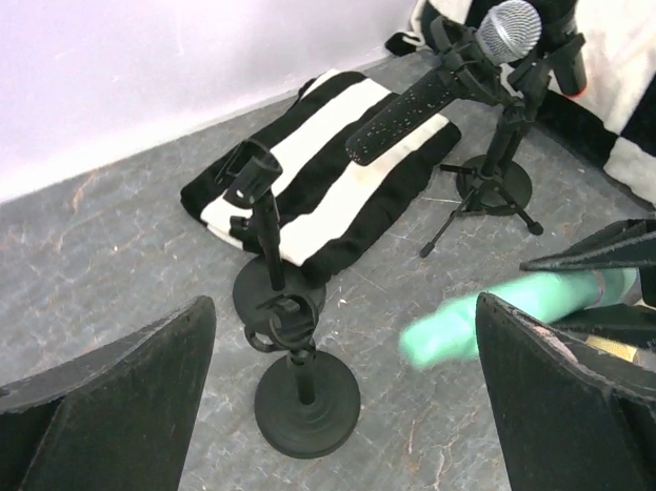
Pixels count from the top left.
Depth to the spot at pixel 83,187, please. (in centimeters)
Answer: 65.4 cm
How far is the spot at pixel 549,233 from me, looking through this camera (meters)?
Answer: 0.614 m
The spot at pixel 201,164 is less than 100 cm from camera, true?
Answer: Yes
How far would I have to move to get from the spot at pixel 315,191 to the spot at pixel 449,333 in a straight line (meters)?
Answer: 0.431 m
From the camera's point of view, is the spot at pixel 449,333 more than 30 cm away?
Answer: No
